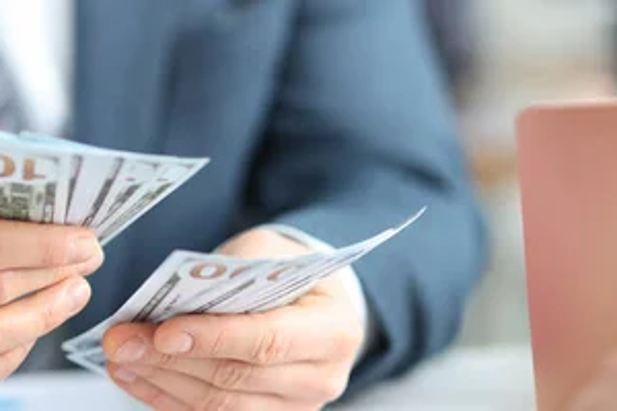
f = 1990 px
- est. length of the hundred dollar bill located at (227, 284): 14 centimeters
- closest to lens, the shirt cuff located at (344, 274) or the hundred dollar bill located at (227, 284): The hundred dollar bill
